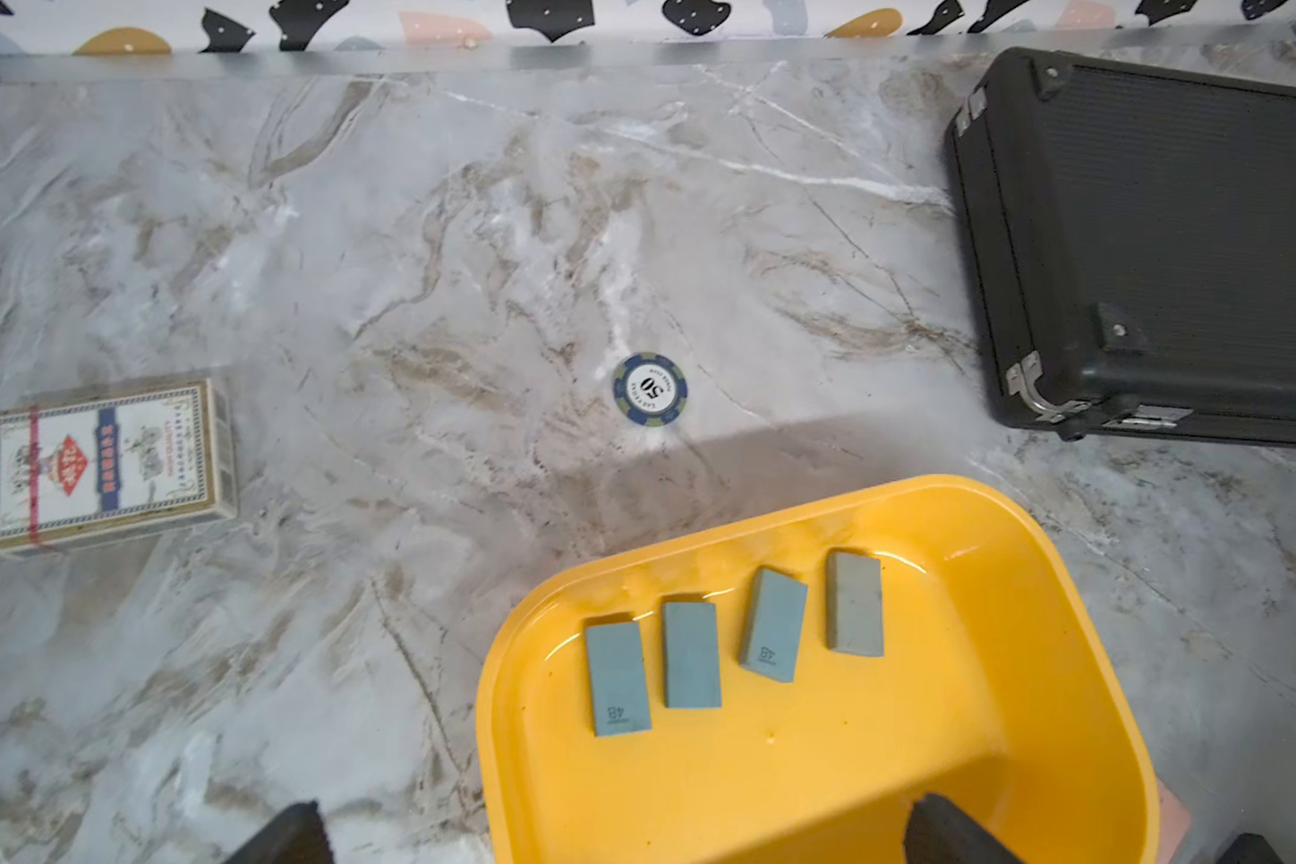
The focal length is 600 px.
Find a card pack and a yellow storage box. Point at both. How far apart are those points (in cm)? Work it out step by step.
Card pack: at (108, 464), depth ≈ 26.0 cm
Yellow storage box: at (745, 820), depth ≈ 26.4 cm
Offset in the image plane ≈ 31.1 cm
Depth offset = 26.4 - 26.0 = 0.4 cm
Distance = sqrt(offset in the image plane^2 + depth offset^2) = sqrt(31.1^2 + 0.4^2) = 31.1 cm
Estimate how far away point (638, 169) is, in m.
0.364
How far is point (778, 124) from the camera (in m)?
0.389
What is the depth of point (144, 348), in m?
0.295
